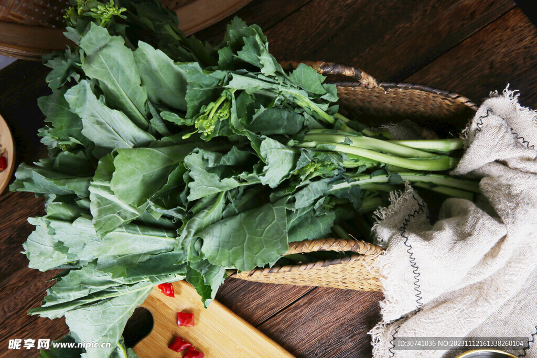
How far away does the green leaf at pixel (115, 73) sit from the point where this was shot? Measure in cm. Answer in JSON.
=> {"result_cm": 45.9}
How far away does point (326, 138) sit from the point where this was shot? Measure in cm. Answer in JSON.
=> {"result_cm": 54.8}
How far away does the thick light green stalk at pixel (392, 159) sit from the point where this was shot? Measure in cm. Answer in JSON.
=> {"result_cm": 58.0}
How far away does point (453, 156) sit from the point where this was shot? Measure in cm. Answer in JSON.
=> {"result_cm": 61.0}
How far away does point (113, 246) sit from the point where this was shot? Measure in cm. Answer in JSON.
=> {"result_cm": 50.5}
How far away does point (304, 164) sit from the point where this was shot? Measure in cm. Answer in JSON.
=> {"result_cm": 51.6}
